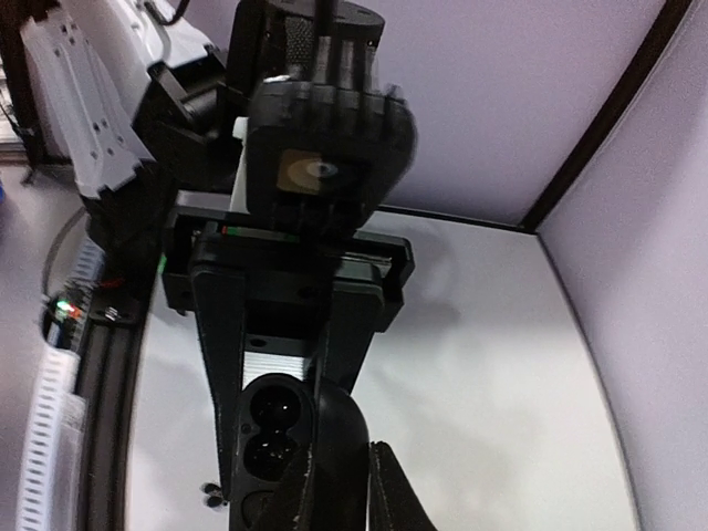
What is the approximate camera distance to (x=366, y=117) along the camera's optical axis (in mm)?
70

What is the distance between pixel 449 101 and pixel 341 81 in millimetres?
560

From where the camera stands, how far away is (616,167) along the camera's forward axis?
0.569 m

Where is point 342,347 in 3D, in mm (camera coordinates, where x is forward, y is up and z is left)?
(126, -28, 1)

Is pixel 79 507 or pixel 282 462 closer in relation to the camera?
pixel 282 462

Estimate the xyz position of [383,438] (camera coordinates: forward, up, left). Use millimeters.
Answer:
(411, -202, -45)

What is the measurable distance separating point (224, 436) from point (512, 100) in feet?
2.114

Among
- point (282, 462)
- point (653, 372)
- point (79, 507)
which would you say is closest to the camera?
point (282, 462)

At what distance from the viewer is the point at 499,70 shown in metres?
0.510

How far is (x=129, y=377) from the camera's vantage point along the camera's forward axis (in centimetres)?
37.3

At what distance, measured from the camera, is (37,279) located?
1.320 feet

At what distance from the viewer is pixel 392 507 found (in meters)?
0.063

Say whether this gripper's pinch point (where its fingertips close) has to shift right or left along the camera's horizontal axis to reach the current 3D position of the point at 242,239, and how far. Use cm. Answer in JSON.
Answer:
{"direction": "left", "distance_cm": 3.7}

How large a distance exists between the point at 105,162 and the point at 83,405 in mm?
265

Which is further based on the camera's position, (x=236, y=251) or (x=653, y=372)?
(x=653, y=372)

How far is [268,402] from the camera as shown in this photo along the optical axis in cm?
10.3

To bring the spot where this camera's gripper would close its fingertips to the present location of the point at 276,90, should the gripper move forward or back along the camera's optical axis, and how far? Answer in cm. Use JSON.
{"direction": "back", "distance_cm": 2.5}

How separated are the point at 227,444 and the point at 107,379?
1.149 ft

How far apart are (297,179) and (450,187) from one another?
2.192ft

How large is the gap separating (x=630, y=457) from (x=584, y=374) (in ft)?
0.588

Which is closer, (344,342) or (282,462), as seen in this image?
(282,462)

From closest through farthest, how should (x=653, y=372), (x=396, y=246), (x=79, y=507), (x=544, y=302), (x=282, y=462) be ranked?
1. (x=282, y=462)
2. (x=396, y=246)
3. (x=79, y=507)
4. (x=653, y=372)
5. (x=544, y=302)

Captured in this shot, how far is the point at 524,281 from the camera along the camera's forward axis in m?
0.647

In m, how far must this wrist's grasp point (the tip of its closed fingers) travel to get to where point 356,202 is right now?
0.069

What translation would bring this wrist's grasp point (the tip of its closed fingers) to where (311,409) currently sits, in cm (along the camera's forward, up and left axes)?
(0.5, 1.3, 0.9)

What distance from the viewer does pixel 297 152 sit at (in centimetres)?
7.7

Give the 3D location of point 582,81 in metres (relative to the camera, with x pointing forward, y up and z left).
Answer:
(0.521, 0.325, -0.419)
